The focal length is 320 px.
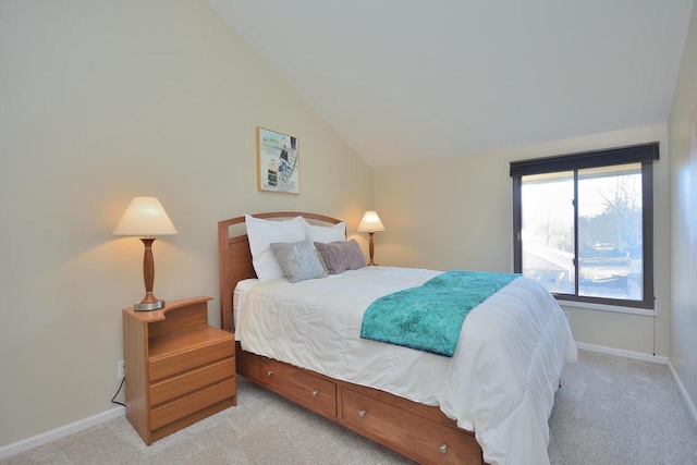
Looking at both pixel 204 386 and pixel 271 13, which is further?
pixel 271 13

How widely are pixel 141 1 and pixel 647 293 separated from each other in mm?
4646

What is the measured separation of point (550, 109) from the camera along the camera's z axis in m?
2.87

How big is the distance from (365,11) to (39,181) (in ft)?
7.98

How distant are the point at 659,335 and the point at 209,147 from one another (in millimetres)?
4128

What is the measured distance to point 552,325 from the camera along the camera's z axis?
6.49ft

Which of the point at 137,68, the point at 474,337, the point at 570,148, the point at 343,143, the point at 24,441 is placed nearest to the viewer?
the point at 474,337

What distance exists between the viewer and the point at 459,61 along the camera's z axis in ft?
8.64

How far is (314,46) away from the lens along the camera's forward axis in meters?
2.86

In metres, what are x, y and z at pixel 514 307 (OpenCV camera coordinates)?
(0.85, 0.38, 1.65)

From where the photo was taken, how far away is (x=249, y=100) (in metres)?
3.00

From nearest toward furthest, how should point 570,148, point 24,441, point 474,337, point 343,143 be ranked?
point 474,337 < point 24,441 < point 570,148 < point 343,143

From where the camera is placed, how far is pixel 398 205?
14.3 feet

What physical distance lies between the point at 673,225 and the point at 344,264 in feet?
8.64

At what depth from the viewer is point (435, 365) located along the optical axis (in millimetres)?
1412

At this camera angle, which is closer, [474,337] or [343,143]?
[474,337]

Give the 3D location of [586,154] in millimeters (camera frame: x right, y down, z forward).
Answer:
(2225, -733, 3012)

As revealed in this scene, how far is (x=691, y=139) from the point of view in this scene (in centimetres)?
186

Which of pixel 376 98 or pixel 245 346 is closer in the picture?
pixel 245 346

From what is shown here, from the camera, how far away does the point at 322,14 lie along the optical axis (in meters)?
2.55

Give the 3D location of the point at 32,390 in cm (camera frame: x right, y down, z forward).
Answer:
(-180, 90, 183)

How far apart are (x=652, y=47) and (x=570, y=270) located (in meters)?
1.94

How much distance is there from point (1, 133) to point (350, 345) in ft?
7.23
